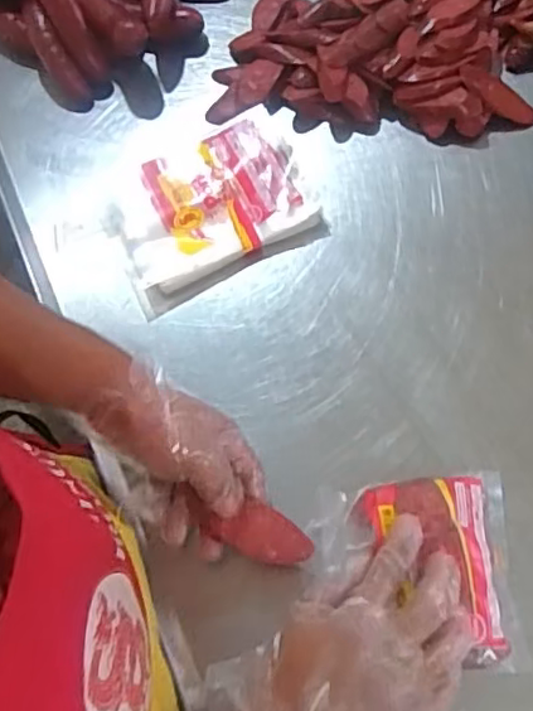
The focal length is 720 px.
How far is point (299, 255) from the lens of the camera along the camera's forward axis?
75.3cm

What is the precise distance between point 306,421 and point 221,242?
20.1 centimetres

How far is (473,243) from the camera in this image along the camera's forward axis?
2.476 feet

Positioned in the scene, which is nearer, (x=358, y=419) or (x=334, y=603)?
(x=334, y=603)

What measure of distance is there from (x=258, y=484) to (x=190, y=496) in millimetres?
57

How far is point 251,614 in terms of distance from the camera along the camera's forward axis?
658 millimetres

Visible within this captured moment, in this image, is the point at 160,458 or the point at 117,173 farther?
the point at 117,173

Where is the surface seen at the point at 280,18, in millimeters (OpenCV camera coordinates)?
(16, -429, 855)

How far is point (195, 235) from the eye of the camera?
2.455ft

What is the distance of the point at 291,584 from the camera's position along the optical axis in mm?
678

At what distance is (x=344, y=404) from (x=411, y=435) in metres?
0.068

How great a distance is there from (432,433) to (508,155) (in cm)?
33.8

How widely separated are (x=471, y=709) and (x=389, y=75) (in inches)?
24.48

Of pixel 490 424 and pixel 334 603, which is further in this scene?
pixel 490 424

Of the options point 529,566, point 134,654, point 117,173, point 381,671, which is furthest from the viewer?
point 117,173

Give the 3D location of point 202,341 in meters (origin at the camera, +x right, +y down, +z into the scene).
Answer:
(-0.062, -0.018, 0.731)

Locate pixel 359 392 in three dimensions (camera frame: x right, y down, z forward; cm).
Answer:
(9.0, 3.2, 70.3)

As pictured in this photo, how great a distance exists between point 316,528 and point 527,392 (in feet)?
0.760

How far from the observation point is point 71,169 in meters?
0.822

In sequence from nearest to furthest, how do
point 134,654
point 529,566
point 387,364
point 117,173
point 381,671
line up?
point 134,654
point 381,671
point 529,566
point 387,364
point 117,173

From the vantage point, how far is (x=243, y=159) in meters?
0.775

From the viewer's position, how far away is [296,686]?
554mm

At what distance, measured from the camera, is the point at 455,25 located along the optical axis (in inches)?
30.58
